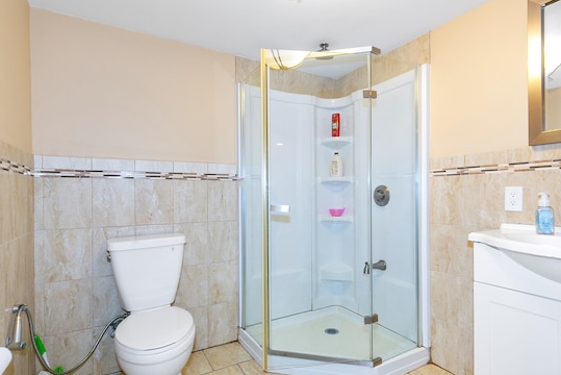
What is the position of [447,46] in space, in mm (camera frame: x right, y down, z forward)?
(1023, -864, 1880)

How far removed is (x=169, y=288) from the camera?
1847 mm

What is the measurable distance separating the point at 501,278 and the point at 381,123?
1.25 metres

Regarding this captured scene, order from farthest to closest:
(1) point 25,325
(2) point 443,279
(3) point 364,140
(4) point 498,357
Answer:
1. (3) point 364,140
2. (2) point 443,279
3. (1) point 25,325
4. (4) point 498,357

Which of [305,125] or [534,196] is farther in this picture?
[305,125]

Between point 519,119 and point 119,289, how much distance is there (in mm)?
2301

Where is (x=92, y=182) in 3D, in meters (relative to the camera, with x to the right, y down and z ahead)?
(-1.12, -0.03, 1.91)

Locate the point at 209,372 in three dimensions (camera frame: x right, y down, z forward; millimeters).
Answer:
(-432, 1137, 1906)

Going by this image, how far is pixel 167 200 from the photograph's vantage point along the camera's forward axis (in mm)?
2086

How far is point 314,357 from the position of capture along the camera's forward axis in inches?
72.1

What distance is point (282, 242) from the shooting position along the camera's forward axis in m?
2.31

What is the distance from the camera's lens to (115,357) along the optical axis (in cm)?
195

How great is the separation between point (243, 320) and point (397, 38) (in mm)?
2270

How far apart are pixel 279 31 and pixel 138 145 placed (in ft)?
3.82

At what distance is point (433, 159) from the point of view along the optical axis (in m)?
1.94

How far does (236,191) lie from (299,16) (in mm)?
1221

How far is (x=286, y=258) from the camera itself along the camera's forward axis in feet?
7.65

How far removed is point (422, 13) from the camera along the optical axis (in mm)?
1788

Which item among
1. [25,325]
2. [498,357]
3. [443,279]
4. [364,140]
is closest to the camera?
[498,357]

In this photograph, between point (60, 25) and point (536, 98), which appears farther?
point (60, 25)

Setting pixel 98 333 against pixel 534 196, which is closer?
pixel 534 196

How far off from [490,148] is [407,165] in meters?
0.53

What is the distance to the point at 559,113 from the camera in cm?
138
